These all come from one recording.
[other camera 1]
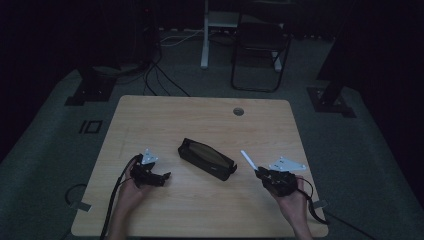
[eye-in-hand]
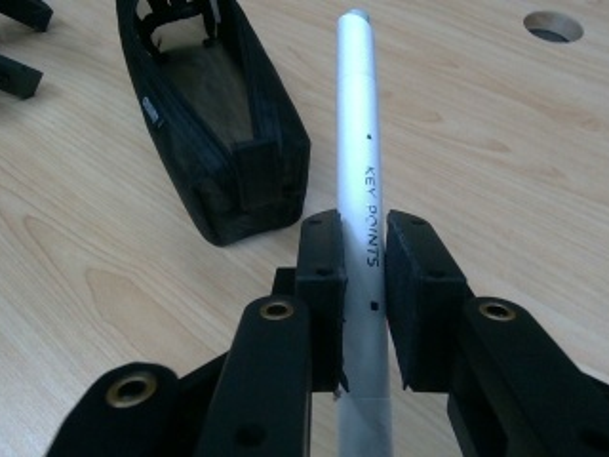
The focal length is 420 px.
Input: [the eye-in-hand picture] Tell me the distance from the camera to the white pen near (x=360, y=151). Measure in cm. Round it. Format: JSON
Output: {"answer_cm": 11}
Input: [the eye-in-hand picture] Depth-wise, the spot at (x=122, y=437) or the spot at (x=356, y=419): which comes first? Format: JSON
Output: {"answer": "spot at (x=122, y=437)"}
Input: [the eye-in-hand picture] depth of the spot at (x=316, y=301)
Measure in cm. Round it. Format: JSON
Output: {"answer_cm": 8}
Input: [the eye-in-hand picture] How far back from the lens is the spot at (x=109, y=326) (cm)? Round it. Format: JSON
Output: {"answer_cm": 21}
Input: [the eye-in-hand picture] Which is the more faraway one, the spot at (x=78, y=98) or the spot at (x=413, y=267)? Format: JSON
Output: {"answer": "spot at (x=78, y=98)"}
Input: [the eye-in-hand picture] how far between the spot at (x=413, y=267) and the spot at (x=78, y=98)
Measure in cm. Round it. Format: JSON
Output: {"answer_cm": 31}
